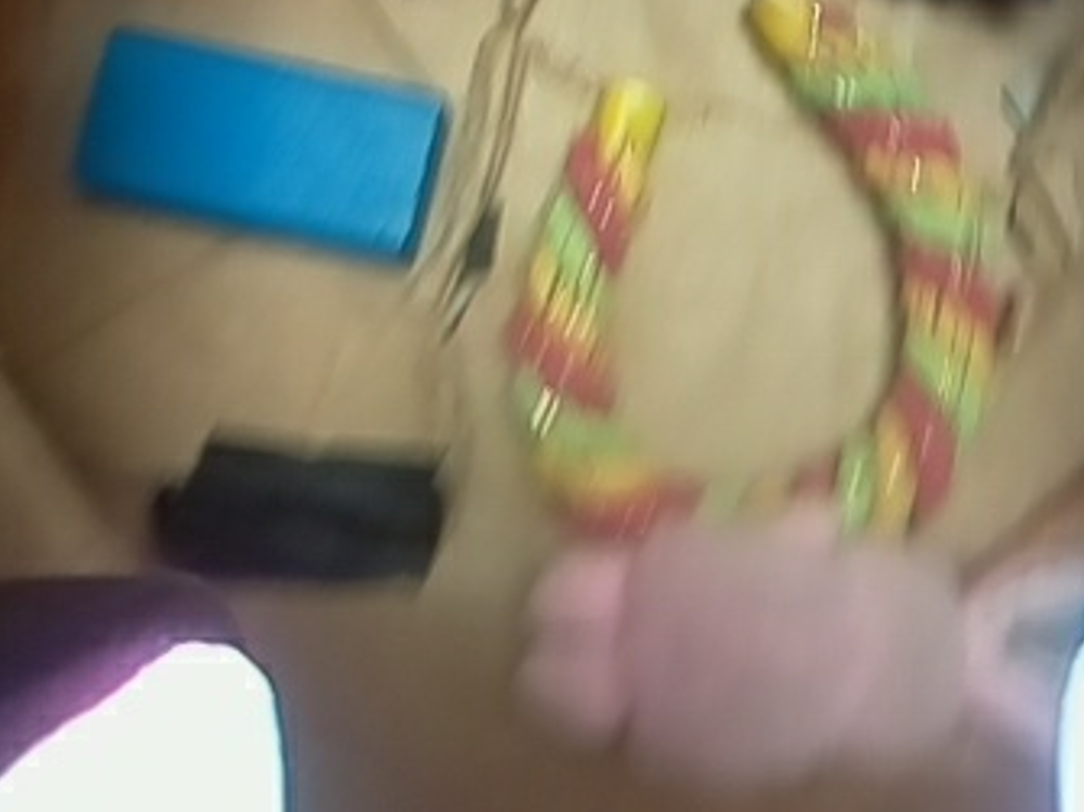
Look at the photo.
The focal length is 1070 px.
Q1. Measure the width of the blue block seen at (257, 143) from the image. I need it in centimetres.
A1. about 3.2 centimetres

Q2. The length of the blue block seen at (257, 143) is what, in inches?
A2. about 2.5 inches

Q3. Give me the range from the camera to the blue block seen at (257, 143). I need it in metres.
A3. about 0.191 metres

